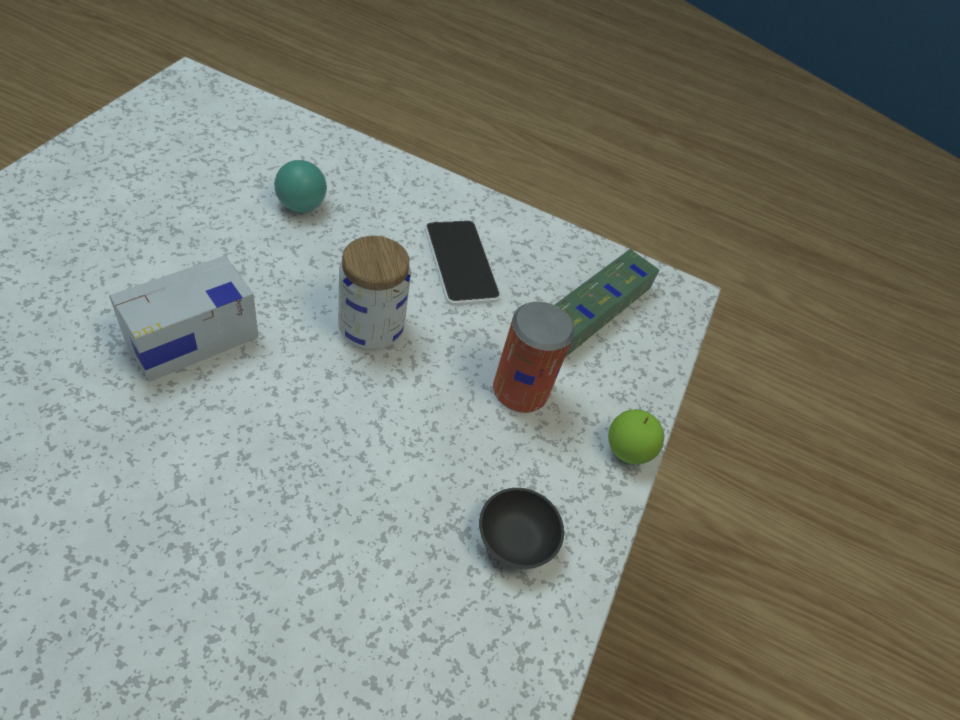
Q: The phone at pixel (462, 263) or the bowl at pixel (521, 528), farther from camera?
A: phone
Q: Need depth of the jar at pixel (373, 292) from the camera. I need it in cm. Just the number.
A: 76.6
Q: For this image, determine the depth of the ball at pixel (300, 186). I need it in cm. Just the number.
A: 91.5
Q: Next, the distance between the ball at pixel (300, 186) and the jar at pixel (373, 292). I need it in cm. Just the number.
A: 23.8
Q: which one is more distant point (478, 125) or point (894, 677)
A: point (478, 125)
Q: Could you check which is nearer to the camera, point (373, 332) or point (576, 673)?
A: point (576, 673)
